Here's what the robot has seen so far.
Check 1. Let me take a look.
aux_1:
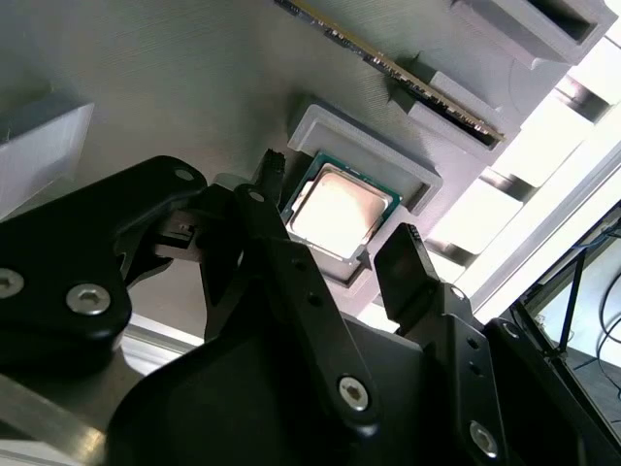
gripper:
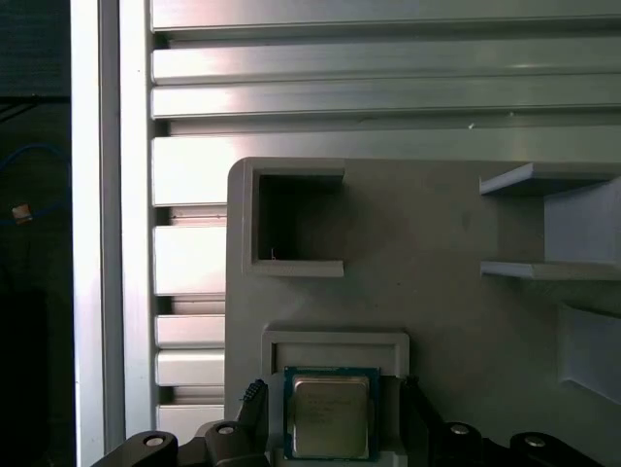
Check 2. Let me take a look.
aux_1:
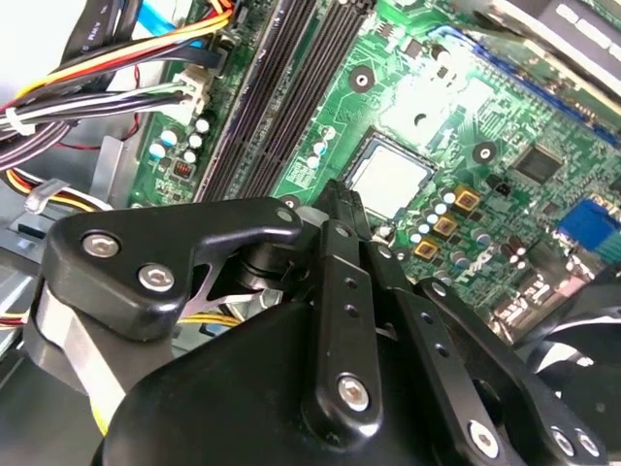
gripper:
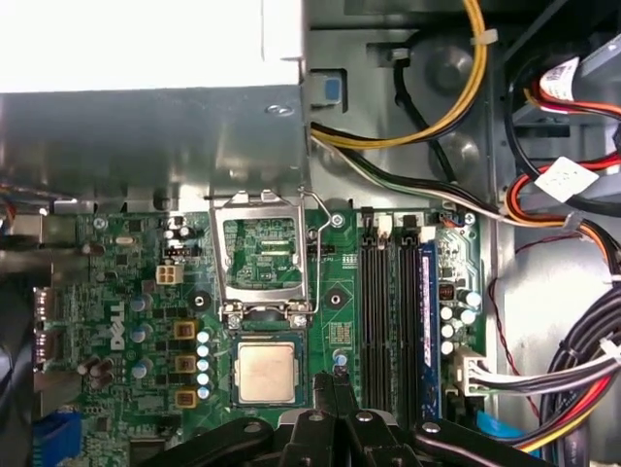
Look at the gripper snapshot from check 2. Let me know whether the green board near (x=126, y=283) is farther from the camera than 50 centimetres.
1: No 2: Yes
1
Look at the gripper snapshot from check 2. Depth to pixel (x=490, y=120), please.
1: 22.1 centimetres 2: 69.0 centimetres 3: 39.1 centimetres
1
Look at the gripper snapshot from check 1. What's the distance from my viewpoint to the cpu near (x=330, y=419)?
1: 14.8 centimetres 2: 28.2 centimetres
1
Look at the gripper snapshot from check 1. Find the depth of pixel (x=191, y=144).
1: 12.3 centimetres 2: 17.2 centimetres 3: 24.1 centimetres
2
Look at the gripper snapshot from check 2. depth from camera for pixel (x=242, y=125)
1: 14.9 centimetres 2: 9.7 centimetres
2
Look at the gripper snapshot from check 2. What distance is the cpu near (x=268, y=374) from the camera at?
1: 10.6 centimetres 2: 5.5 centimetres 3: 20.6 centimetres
3
